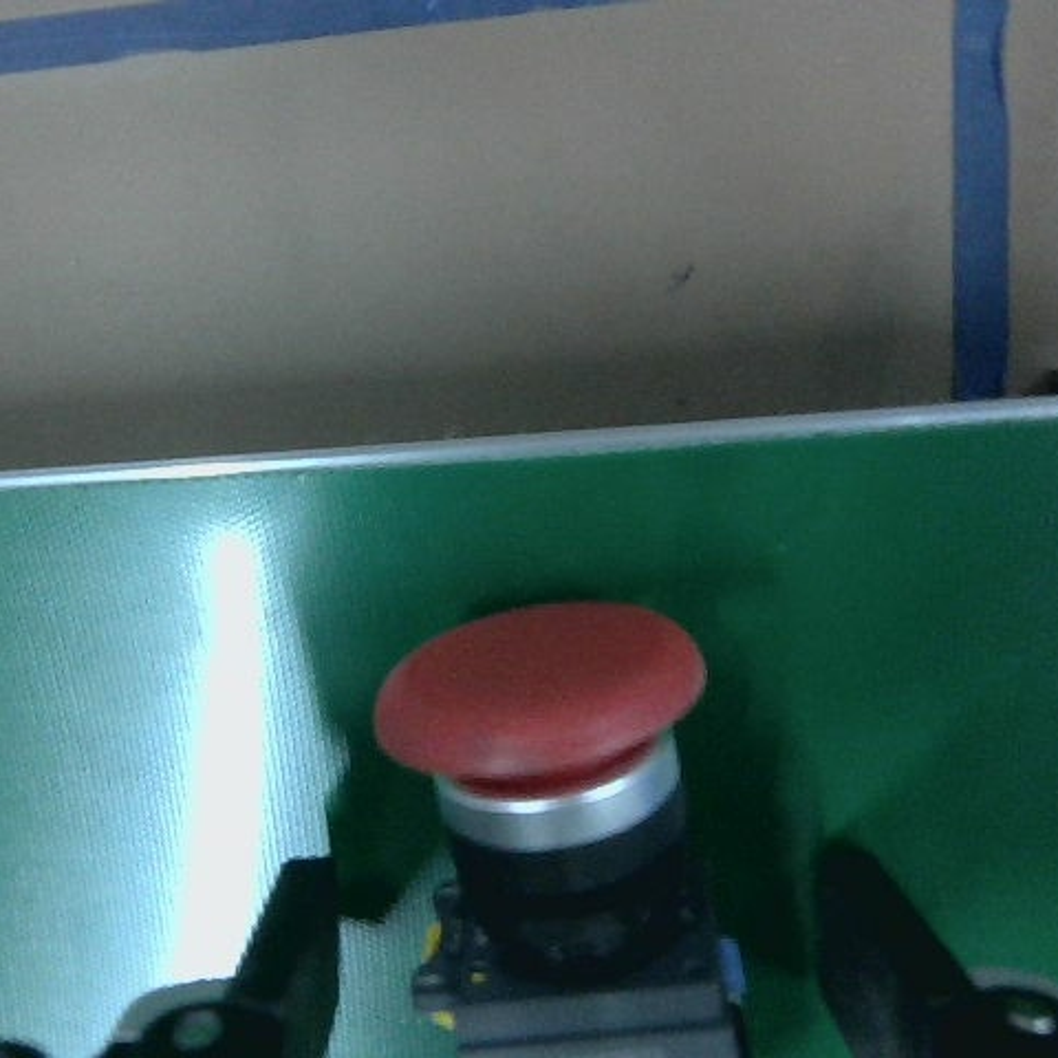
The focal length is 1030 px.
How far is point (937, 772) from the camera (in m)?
0.14
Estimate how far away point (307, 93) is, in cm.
20.4
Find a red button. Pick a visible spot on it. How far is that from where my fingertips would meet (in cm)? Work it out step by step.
Where the fingertips would meet: at (571, 898), depth ≈ 16.0 cm
Red button: at (538, 699), depth ≈ 11.9 cm
Forward = object depth − fingertip depth = 11.9 − 16.0 = -4.1 cm
Right of the fingertips ≈ -0.7 cm
Down from the fingertips ≈ -3.8 cm
Distance = √(forward² + right² + down²) = √((-4.1)² + (-0.7)² + (-3.8)²) = 5.6 cm
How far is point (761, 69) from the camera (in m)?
0.19
